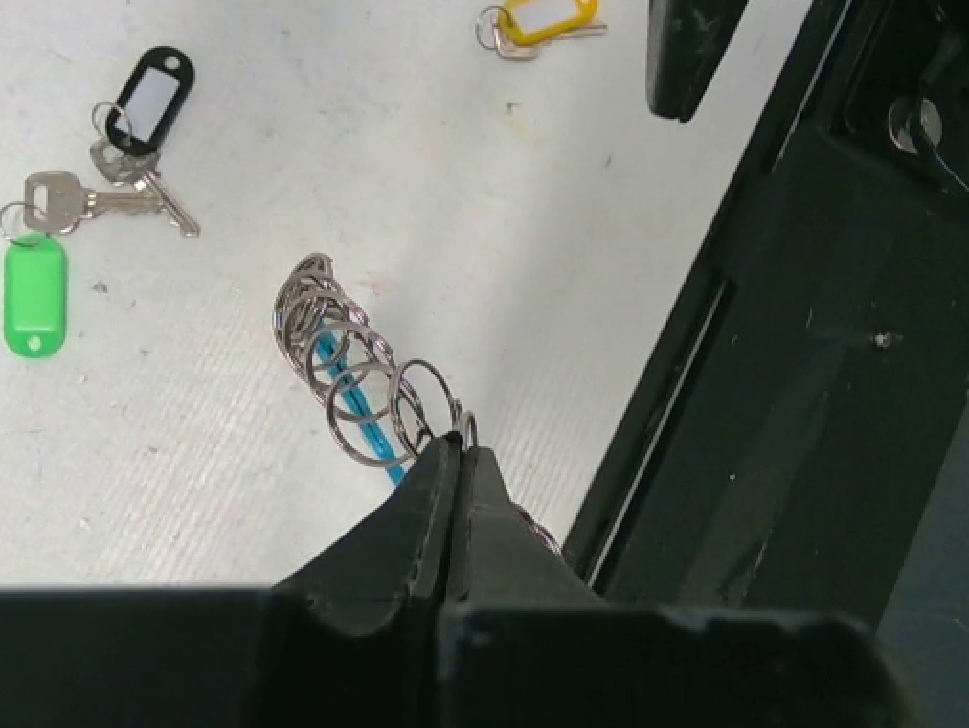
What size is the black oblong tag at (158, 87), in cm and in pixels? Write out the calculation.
Actual size ≈ 4.8 cm
Edge pixels: (124, 150), (178, 51)
Size in the image = √((178 - 124)² + (150 - 51)²) = 113 px
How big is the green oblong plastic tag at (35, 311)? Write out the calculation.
Actual size ≈ 4.9 cm
Edge pixels: (35, 234), (35, 357)
Size in the image = 357 - 234 = 123 px
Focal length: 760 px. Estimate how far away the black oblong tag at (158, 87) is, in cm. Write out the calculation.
Distance = focal length × actual size / size in the image = 760 × 4.8 / 113 = 32.3 cm
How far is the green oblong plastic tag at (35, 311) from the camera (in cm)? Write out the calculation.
Distance = focal length × actual size / size in the image = 760 × 4.9 / 123 = 30.3 cm
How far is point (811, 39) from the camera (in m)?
0.37
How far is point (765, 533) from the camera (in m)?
0.35
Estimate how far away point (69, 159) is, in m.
0.30
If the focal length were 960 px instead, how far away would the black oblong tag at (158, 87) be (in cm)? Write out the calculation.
Distance = focal length × actual size / size in the image = 960 × 4.8 / 113 = 40.8 cm
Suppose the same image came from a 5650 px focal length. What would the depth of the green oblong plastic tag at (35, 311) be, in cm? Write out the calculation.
Distance = focal length × actual size / size in the image = 5650 × 4.9 / 123 = 225.1 cm
